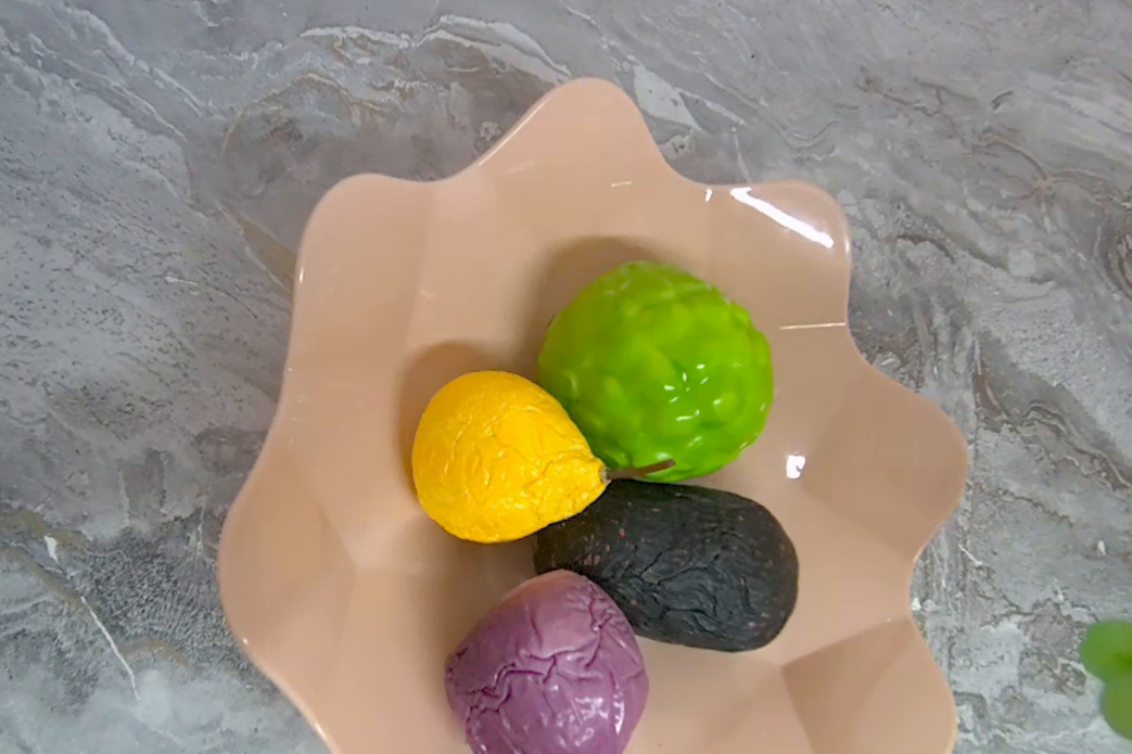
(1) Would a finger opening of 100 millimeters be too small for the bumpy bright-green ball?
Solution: No.
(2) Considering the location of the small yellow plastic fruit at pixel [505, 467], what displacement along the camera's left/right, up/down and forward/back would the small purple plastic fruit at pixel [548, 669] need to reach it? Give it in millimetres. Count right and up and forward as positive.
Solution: -12, 51, 17
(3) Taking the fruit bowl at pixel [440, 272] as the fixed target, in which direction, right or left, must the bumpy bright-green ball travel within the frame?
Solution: left
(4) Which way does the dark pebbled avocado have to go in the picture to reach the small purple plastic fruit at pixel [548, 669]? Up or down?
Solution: down
